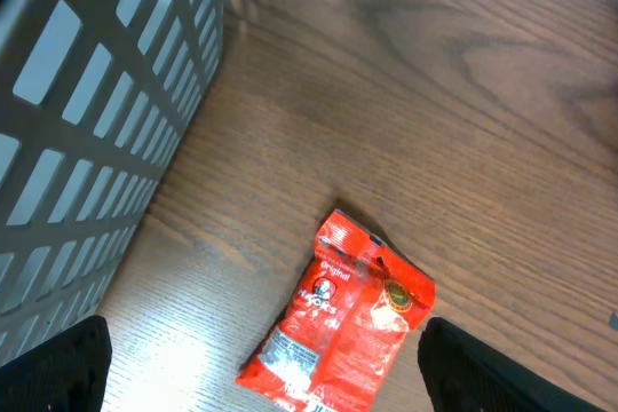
Work out how far the red snack packet at x=363, y=301 is from the camera's viewpoint.
About 28.9 cm.
how far left or right do the fingers have to go to be in line with the red snack packet at x=363, y=301
7.9 cm right.
